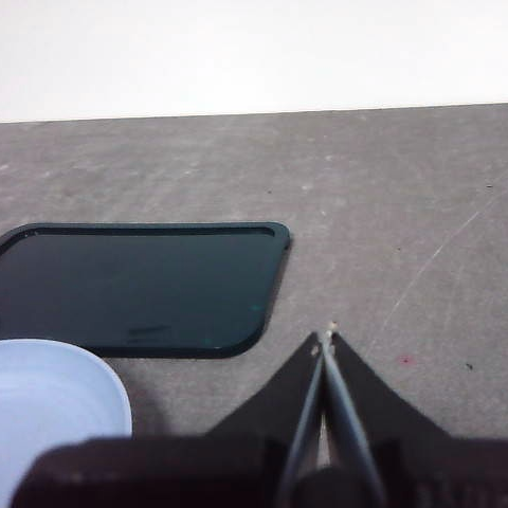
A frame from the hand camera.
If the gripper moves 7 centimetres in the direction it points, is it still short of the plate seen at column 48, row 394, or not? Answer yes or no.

Yes.

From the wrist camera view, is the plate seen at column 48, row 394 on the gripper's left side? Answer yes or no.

Yes.

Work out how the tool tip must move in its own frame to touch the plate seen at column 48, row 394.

Left by 16.5 centimetres, down by 11.0 centimetres, forward by 13.3 centimetres.

